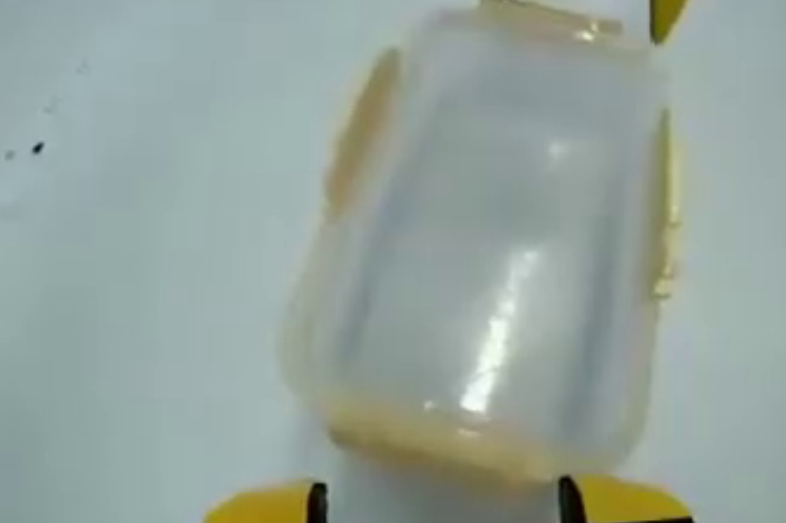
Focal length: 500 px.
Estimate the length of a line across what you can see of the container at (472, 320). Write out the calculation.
Actual size ≈ 17.1 cm
Edges: (326, 201), (672, 277)
Apparent size = sqrt((672 - 326)^2 + (277 - 201)^2) = 354 px
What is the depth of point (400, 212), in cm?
23.3
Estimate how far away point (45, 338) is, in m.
0.210
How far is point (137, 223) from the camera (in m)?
0.239
